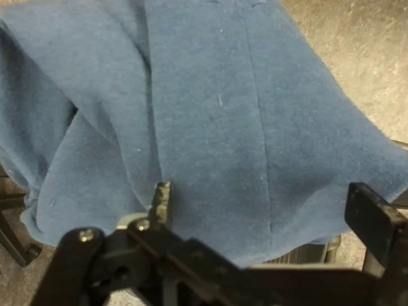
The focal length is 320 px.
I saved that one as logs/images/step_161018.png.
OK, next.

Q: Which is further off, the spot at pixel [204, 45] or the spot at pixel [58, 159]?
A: The spot at pixel [58, 159].
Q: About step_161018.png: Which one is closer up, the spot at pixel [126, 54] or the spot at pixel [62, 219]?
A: The spot at pixel [126, 54].
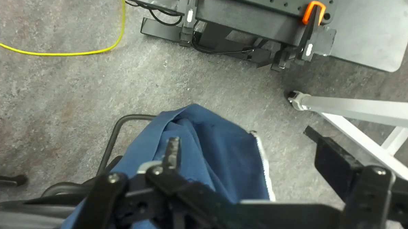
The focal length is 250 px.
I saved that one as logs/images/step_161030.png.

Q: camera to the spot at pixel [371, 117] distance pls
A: 29.9 inches.
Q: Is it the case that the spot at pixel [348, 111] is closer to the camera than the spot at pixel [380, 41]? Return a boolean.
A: False
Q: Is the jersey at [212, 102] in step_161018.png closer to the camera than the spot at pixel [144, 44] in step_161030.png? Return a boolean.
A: True
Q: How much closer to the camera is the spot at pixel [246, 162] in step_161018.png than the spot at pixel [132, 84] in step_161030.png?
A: 41.9 inches.
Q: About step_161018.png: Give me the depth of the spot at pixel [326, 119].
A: 6.4 inches.
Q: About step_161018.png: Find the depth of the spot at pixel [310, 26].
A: 43.0 inches.
